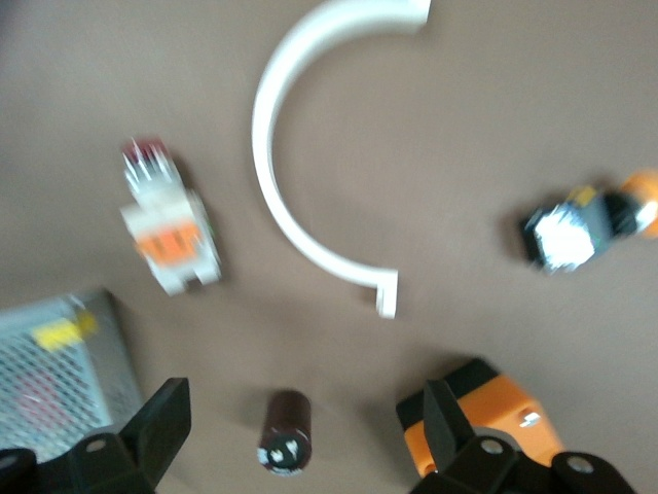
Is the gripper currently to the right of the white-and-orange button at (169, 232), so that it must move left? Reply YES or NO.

YES

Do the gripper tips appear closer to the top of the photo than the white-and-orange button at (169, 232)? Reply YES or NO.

NO.

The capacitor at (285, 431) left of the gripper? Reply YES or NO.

YES

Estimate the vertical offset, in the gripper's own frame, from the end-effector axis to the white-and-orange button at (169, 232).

Target offset 68 millimeters up.

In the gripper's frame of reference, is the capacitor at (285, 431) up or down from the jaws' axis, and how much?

You need 41 millimeters down.

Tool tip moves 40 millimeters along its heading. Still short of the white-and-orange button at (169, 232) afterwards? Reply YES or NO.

YES

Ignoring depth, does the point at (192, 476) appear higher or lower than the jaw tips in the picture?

In the picture, the point at (192, 476) appears lower than the jaw tips.

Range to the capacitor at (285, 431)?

It's roughly 218 millimeters from the lens.

